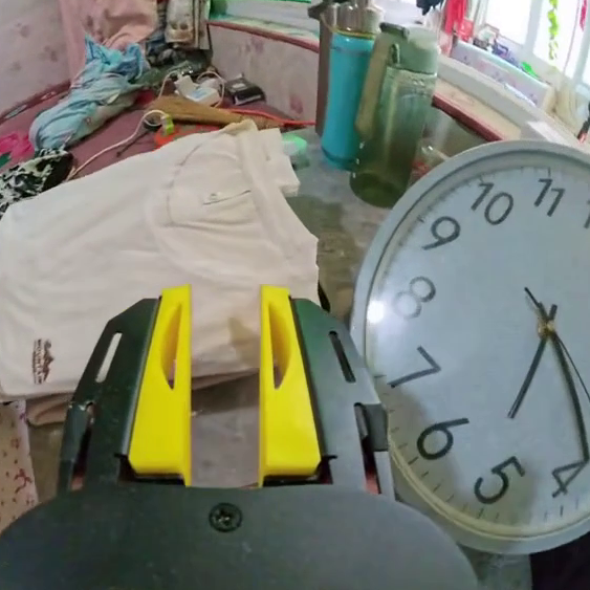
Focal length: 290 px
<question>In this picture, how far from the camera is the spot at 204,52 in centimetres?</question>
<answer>97.9 cm</answer>
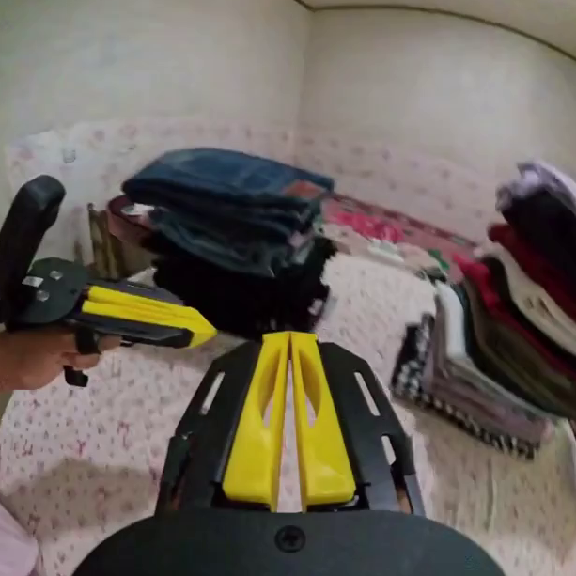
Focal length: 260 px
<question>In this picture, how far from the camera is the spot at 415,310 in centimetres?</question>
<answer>63.3 cm</answer>
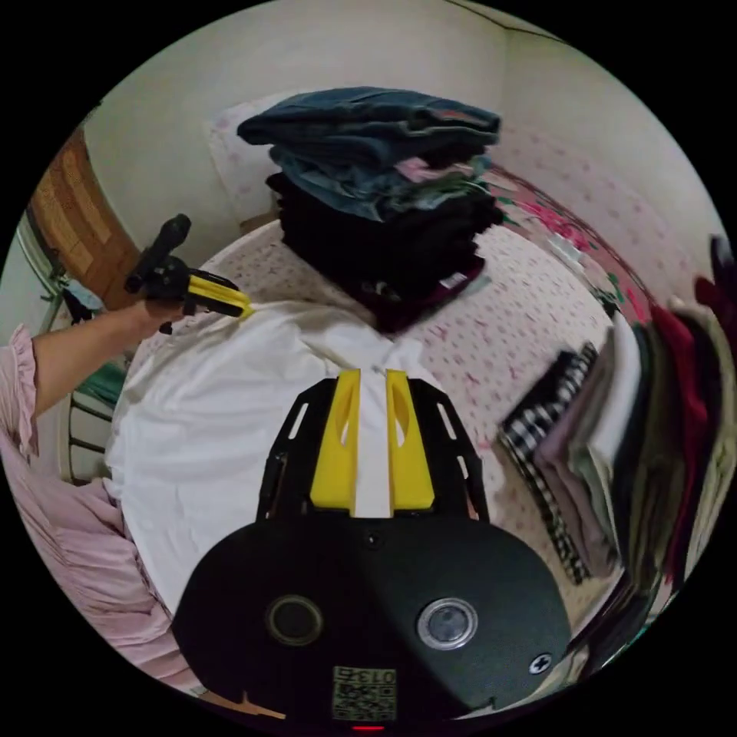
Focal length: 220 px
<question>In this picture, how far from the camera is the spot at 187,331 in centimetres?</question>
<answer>30.1 cm</answer>
